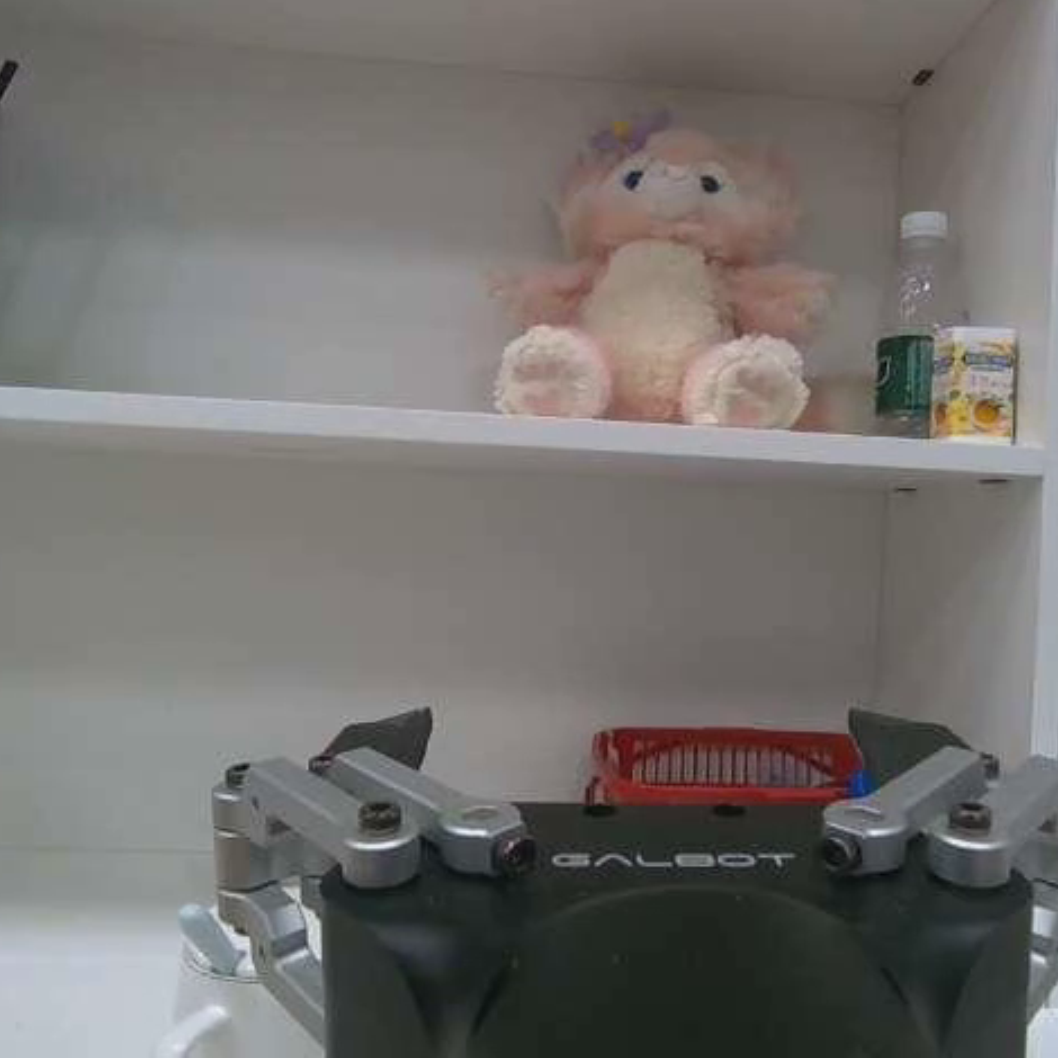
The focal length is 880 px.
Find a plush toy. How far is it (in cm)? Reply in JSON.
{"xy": [671, 320], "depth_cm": 61.1}
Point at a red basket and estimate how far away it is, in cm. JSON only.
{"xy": [642, 764], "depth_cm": 73.5}
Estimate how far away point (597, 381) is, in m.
0.554
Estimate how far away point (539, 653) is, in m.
0.741
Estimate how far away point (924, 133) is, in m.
0.724
